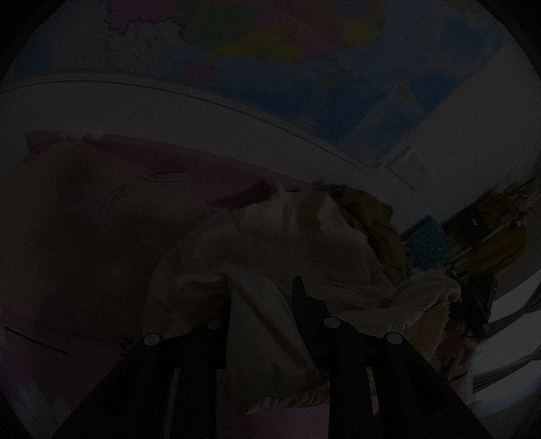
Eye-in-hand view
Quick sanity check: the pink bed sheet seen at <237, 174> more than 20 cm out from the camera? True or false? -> True.
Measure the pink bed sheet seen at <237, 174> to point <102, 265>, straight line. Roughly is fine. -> About 27 cm.
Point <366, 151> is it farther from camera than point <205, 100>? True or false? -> True.
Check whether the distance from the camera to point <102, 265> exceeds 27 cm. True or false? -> False.
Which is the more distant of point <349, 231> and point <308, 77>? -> Point <349, 231>.
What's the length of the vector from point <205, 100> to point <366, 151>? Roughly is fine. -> About 34 cm.
